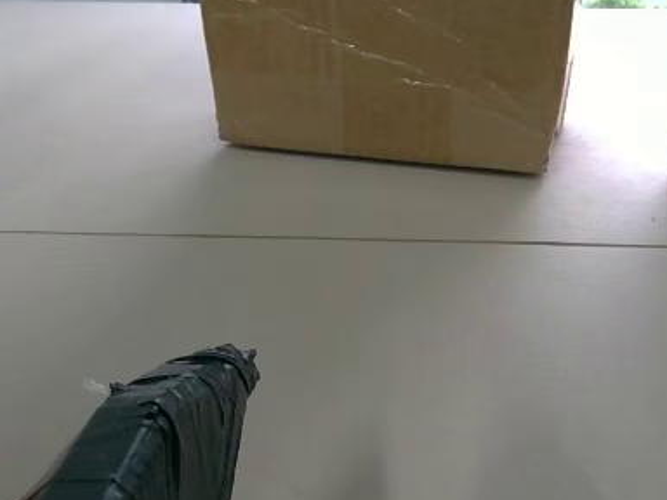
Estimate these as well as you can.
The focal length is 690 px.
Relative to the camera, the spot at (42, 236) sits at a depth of 0.26 m.
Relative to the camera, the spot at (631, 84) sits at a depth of 0.40 m.
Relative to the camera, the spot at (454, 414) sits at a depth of 0.16 m.
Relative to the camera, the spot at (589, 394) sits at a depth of 0.16 m.
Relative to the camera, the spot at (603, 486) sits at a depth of 0.14 m.
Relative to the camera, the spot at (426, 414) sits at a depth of 0.16 m.
